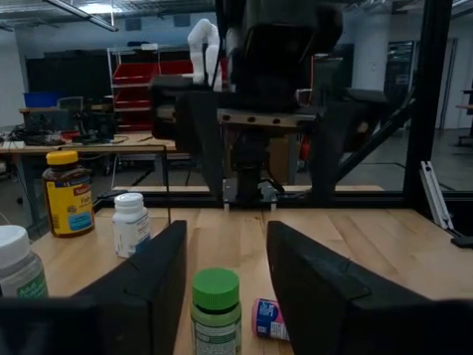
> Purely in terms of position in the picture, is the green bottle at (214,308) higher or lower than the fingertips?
Lower.
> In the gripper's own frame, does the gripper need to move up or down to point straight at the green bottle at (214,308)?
Down.
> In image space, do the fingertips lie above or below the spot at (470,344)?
Above.
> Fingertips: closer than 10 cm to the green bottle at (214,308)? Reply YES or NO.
NO.
